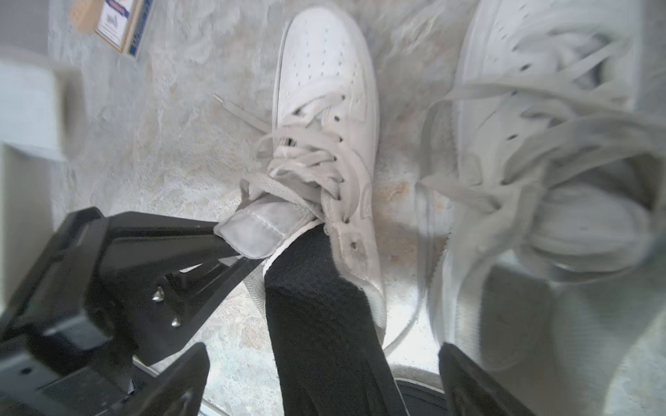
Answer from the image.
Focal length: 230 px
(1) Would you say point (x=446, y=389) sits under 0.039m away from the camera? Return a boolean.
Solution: False
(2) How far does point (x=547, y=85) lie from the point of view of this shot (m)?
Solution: Judging by eye, point (x=547, y=85) is 0.112m from the camera.
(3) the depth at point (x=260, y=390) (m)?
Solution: In camera coordinates, point (x=260, y=390) has a depth of 0.291m.
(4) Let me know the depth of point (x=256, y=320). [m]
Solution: The camera depth at point (x=256, y=320) is 0.285m.
